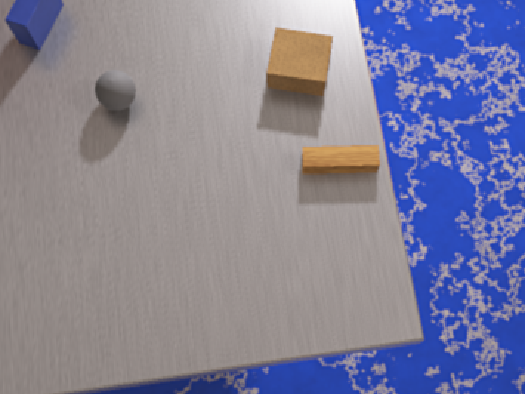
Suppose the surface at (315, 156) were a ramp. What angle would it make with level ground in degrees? 0°
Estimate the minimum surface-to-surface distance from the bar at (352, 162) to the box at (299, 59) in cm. 7 cm
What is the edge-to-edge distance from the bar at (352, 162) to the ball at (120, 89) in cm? 19 cm
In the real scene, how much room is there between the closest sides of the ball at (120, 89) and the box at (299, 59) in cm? 14 cm
